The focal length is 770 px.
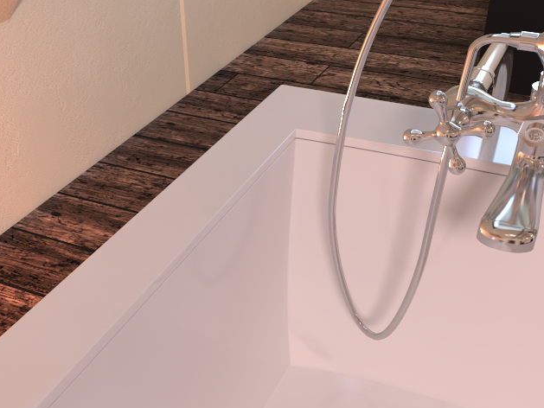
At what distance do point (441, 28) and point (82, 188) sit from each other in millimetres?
1912

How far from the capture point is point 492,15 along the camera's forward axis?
8.92 ft

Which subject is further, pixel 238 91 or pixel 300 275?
pixel 238 91

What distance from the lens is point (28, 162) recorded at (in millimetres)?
2097

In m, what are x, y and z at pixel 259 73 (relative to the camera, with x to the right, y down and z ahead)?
(-0.05, -0.52, 3.03)

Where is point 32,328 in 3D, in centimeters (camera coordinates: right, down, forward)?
(-24, 12, 75)

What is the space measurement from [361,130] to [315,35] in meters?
2.38

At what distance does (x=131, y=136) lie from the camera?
2.57 metres

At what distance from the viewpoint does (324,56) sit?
3179 millimetres

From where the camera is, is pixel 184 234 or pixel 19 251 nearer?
pixel 184 234

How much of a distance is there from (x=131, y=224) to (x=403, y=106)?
49 cm

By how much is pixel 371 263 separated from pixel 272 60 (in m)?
2.11

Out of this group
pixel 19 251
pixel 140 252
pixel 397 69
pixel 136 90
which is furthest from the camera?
pixel 397 69

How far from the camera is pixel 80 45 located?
86.0 inches

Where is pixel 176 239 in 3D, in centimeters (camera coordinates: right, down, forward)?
(-11, 4, 88)

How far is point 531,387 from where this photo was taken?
1128mm

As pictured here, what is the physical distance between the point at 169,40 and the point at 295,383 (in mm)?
1716

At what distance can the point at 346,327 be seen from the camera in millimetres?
1212

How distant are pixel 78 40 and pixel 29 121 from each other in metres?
0.29

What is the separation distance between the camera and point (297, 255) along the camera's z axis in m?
1.21

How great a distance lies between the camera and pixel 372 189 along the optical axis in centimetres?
112

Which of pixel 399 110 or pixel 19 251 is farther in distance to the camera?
pixel 19 251

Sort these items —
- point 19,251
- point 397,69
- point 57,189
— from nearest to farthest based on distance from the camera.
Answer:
point 19,251
point 57,189
point 397,69
